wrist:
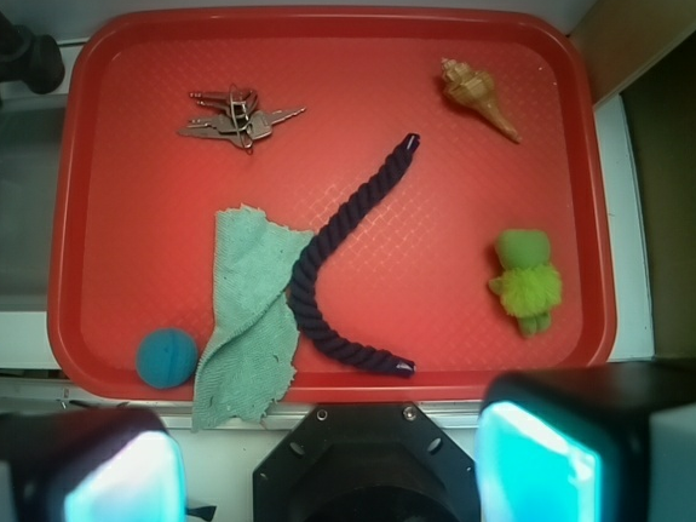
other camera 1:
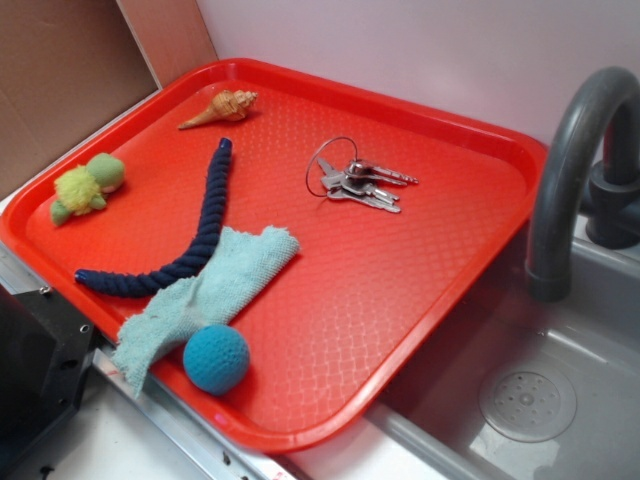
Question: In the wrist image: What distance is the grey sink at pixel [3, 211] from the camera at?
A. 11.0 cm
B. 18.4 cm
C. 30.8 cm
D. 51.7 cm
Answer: C

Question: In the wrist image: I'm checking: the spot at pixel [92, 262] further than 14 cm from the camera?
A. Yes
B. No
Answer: A

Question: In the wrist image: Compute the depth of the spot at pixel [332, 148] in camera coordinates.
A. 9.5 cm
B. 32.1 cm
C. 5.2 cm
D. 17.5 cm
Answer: B

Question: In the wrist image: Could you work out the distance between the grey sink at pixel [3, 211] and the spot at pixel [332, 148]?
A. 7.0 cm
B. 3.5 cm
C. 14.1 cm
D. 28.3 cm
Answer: D

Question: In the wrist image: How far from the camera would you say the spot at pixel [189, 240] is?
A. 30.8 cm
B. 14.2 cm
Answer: A

